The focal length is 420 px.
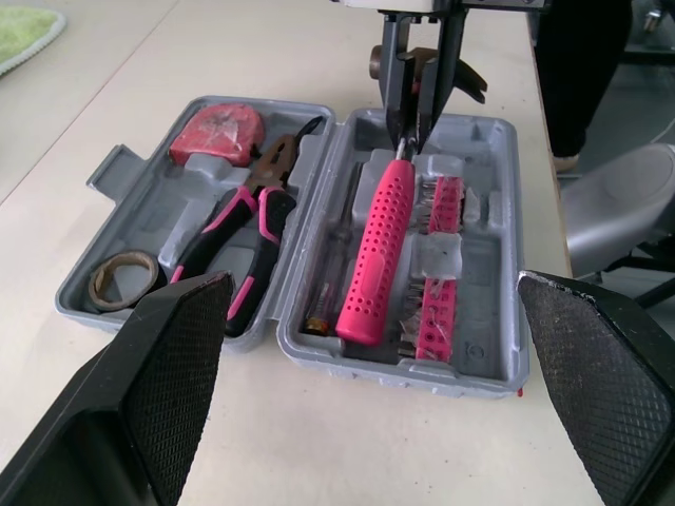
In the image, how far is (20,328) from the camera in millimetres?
238

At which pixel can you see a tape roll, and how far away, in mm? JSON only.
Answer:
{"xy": [122, 278], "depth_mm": 246}

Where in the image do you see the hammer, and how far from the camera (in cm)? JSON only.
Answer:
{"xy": [379, 248], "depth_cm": 21.8}

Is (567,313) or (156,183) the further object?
(156,183)

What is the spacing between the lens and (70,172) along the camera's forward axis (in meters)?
0.319

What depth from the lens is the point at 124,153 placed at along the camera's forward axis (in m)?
0.279

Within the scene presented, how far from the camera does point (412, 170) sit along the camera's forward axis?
0.238 m

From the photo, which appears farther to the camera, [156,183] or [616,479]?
[156,183]

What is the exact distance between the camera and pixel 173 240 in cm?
25.2

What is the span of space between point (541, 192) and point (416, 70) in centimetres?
12.4

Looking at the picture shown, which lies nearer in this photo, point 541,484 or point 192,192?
point 541,484

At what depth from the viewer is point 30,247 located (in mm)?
275

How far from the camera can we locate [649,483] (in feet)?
0.198

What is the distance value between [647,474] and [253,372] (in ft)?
0.598

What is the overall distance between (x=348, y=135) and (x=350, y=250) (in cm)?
9.2

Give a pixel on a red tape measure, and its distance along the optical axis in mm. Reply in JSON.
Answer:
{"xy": [216, 131], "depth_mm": 302}

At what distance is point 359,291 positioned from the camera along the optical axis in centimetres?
20.7

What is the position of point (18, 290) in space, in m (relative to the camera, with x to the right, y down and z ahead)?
(-0.198, 0.023, 0.255)

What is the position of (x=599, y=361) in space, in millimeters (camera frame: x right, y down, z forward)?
(45, 19, 71)

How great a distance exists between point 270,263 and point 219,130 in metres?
0.125
